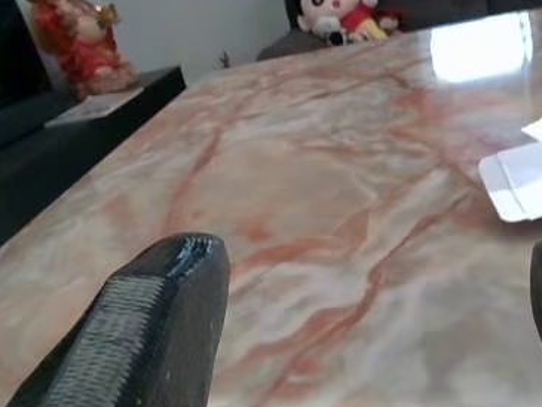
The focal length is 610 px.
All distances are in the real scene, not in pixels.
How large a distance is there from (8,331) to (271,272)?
164mm

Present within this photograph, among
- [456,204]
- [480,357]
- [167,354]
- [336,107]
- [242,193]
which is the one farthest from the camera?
[336,107]

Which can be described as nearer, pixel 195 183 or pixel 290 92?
pixel 195 183

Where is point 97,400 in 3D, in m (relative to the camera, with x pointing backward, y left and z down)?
(-0.059, 0.016, 0.019)

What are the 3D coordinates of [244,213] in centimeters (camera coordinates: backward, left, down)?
(-45.0, 1.9, 0.7)

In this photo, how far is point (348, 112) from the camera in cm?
61.9

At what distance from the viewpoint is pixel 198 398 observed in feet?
0.281

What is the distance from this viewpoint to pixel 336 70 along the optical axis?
81.0cm

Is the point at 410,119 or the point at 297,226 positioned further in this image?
the point at 410,119

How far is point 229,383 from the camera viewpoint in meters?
0.280

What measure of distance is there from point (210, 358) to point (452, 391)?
17.4 cm

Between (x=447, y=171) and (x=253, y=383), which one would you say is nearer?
(x=253, y=383)

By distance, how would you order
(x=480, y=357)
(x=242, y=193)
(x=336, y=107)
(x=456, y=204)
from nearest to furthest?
1. (x=480, y=357)
2. (x=456, y=204)
3. (x=242, y=193)
4. (x=336, y=107)

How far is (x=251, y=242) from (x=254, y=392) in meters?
0.146

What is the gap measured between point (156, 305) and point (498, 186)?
1.015 ft

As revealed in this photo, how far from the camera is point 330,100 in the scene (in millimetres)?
679

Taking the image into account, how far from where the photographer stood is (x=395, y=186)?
1.395ft

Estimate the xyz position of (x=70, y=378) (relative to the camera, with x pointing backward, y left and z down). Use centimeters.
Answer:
(-6.2, 2.0, 1.7)

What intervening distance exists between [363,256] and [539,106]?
26.1cm

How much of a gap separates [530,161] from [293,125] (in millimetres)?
311

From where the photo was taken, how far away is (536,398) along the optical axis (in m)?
0.222

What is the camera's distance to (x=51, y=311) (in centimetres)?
39.2

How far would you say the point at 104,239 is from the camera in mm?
475
